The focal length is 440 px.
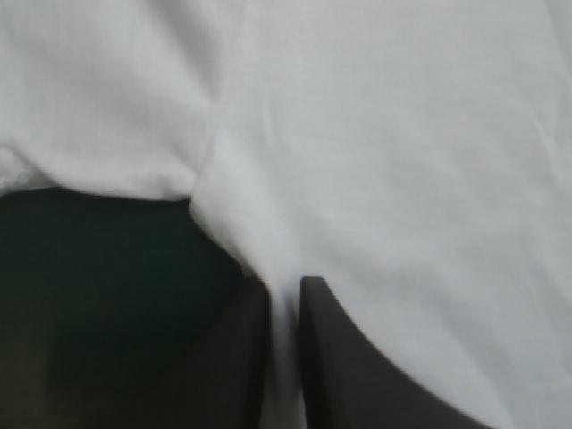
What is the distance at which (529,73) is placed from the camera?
142mm

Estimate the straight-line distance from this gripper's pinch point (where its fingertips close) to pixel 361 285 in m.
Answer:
0.02

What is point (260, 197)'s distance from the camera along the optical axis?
0.395 feet

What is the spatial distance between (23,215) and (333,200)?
0.268 feet

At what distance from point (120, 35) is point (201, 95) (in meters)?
0.03

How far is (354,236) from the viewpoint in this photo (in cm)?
12.5

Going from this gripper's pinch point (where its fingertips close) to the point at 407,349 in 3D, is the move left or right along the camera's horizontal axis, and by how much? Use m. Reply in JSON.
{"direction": "right", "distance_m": 0.034}

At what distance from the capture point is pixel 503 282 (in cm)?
13.3

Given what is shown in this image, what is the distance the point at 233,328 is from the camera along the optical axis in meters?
0.09

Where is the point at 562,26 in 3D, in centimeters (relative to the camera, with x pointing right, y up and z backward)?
(9.1, 5.4, -14.4)

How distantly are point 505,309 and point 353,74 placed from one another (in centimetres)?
8.4

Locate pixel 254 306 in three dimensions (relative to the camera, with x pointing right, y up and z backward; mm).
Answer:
(-6, -25, -98)

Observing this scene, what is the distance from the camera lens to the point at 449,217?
0.13 meters

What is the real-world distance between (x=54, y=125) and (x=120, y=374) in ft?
0.22

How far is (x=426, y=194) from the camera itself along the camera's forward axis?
0.13 m

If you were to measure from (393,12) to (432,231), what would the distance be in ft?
0.22

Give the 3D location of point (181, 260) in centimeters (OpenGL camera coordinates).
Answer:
(-2.7, -1.8, -11.8)

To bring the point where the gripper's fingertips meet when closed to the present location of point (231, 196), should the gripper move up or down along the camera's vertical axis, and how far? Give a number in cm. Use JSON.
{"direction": "up", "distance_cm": 3.1}

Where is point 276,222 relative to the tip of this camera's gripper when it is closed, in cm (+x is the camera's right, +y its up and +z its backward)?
(-0.3, 2.3, -0.1)

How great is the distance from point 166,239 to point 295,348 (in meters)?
0.04

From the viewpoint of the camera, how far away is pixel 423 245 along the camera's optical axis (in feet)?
0.42

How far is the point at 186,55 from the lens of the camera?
4.83 inches
